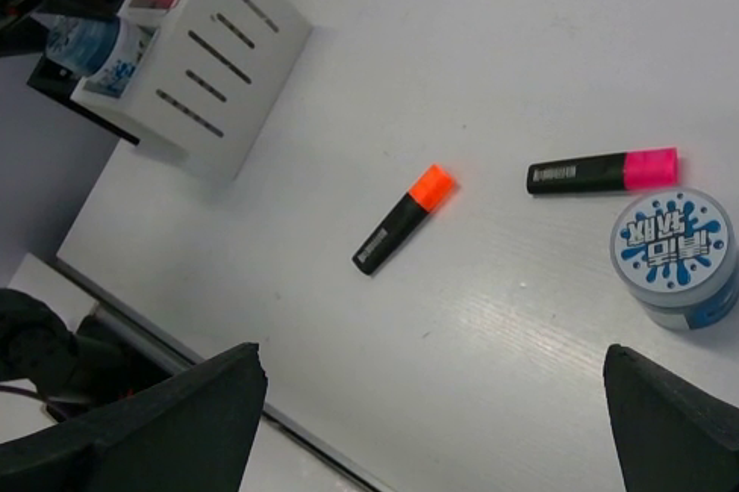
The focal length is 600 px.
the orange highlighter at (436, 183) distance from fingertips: 33.8 centimeters
